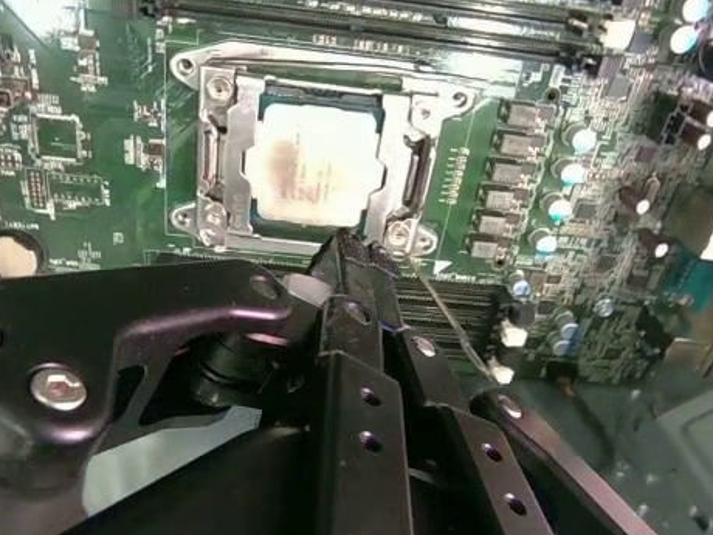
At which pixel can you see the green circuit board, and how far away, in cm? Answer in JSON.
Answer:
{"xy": [48, 135], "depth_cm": 21.3}

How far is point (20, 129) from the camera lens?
0.211 m

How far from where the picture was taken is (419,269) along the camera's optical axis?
0.822ft

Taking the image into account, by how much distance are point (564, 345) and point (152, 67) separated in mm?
195

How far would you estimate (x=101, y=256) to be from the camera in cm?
23.7

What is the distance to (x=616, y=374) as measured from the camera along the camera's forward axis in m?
0.285

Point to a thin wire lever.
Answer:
(451,315)

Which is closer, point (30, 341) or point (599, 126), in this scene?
point (30, 341)

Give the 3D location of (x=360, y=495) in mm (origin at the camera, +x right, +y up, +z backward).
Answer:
(0, -26, -70)

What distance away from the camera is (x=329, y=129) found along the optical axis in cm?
21.2

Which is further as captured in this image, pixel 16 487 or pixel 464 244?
pixel 464 244

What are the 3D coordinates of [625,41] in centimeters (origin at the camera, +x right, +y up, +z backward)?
(8.2, 6.9, -19.7)

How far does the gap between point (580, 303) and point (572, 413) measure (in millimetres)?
47

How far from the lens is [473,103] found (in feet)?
0.718

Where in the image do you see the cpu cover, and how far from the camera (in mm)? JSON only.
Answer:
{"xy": [223, 144], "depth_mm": 214}

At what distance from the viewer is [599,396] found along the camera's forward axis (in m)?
0.278

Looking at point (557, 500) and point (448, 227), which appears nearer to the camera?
point (557, 500)

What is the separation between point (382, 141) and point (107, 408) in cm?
16.4

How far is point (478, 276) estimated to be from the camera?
255 mm

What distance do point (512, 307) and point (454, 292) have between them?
2.4cm
